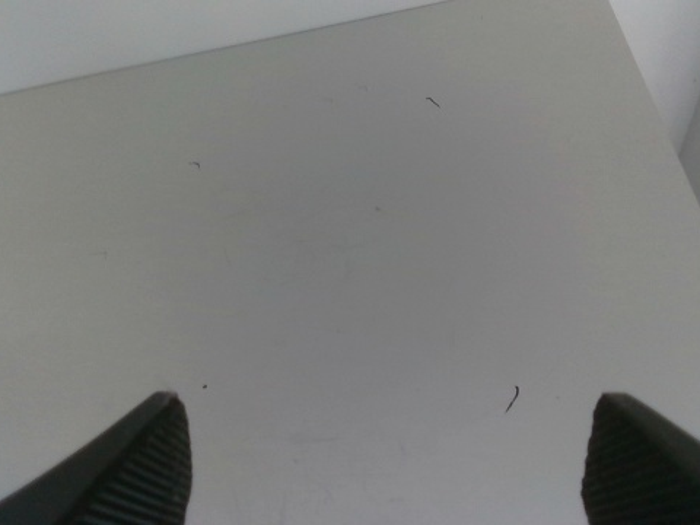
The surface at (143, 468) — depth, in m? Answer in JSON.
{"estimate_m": 0.094}

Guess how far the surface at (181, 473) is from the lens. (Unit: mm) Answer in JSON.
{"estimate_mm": 112}

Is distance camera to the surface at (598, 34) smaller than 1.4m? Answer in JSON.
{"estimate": true}

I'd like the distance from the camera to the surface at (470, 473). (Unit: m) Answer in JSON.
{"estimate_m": 0.393}

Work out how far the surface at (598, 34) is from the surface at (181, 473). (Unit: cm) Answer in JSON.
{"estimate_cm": 55.9}

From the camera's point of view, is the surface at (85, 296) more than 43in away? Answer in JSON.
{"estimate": false}

